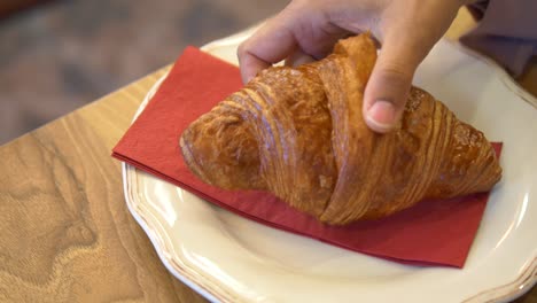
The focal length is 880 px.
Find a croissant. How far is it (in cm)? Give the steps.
Location: (335, 144)
Edges: (188, 127), (496, 160)
Apparent size = √((496 - 188)² + (160 - 127)²) = 310 px
Physical size ≈ 14.1 cm
Depth = focal length × physical size / apparent size = 880 × 14.1 / 310 = 40.0 cm
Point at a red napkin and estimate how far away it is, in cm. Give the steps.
Location: (364, 237)
Edges: (144, 113), (464, 257)
Apparent size = √((464 - 144)² + (257 - 113)²) = 351 px
Physical size ≈ 17.3 cm
Depth = focal length × physical size / apparent size = 880 × 17.3 / 351 = 43.4 cm
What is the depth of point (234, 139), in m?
0.40
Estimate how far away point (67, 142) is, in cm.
48.2
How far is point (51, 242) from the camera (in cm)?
43.0
